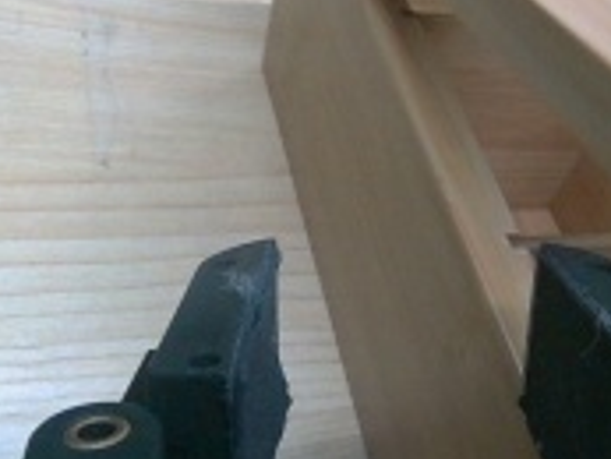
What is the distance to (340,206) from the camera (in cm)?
20.0

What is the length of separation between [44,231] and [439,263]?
0.119 m

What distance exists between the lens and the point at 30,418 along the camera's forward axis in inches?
6.92

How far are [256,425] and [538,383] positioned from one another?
0.120 feet

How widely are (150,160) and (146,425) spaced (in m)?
0.176

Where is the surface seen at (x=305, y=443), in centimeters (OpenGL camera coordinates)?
(0.0, -5.2, -18.3)

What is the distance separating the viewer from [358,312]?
0.616 feet

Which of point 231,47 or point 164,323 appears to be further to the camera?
point 231,47

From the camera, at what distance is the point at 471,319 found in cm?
12.6

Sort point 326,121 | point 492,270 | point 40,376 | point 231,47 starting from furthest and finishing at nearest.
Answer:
point 231,47 > point 326,121 > point 40,376 > point 492,270

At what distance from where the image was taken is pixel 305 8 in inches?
8.98

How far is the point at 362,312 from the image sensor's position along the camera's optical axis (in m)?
0.186

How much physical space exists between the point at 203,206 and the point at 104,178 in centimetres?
3.0

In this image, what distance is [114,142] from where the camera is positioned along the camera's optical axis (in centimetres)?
24.1

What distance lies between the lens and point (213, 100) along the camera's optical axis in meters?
0.263

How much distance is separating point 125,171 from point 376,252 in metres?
0.093

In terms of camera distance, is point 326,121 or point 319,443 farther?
point 326,121

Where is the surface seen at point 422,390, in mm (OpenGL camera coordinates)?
(24, -33, -153)

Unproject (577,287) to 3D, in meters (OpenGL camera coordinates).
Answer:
(0.031, -0.007, -0.087)

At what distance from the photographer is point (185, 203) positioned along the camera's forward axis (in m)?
0.229

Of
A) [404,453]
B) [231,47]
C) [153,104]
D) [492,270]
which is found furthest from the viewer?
[231,47]

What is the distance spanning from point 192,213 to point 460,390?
0.114 m

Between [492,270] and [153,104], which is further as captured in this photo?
[153,104]
